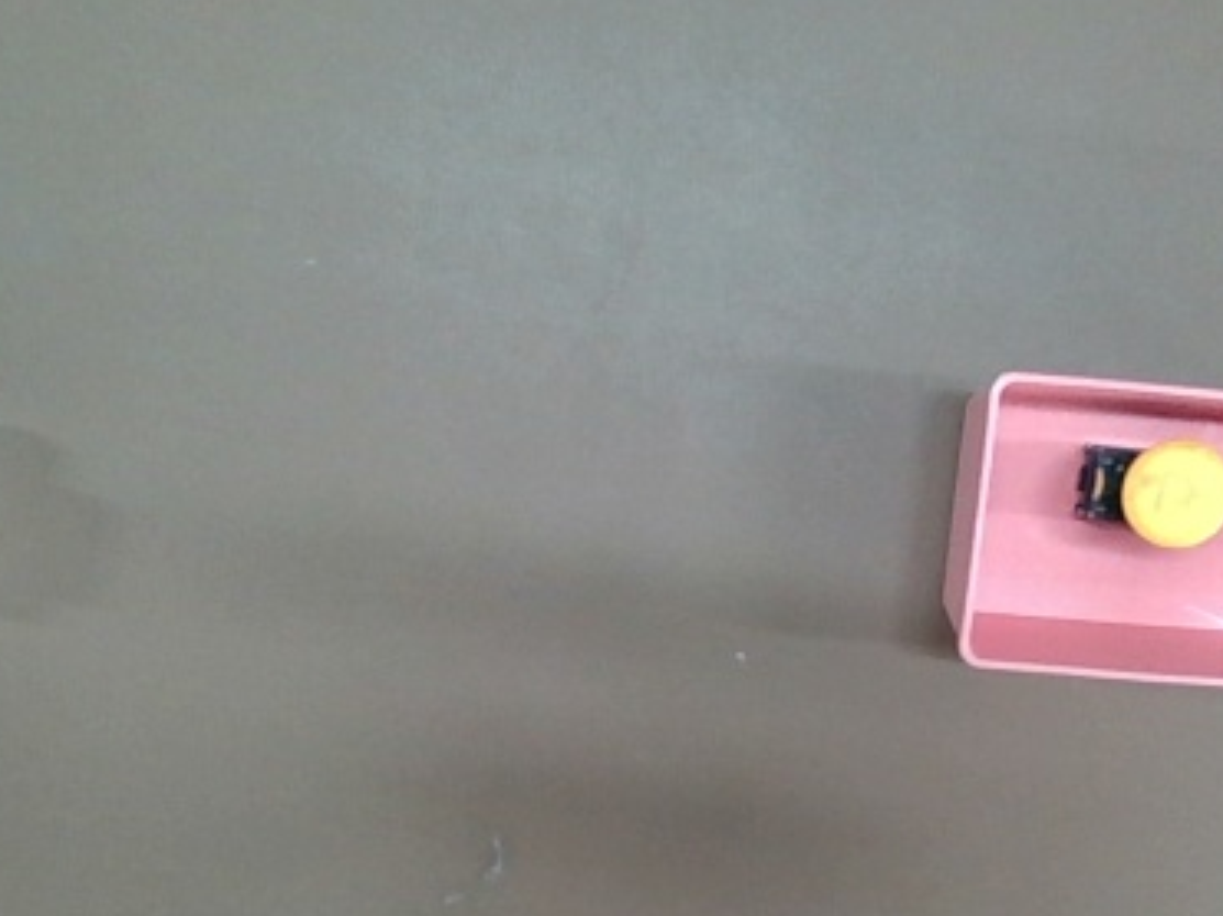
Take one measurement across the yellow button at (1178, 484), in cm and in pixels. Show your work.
Physical span ≈ 3.7 cm
Endpoints: (1178, 443), (1178, 548)
Span in pixels = 548 - 443 = 105 px
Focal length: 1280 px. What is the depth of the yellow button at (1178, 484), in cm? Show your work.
Depth = focal length × physical span / span in pixels = 1280 × 3.7 / 105 = 45.1 cm
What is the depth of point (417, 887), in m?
0.564
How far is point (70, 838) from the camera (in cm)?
55.6
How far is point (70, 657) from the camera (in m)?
0.539
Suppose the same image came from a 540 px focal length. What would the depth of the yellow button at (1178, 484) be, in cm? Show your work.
Depth = focal length × physical span / span in pixels = 540 × 3.7 / 105 = 19.0 cm
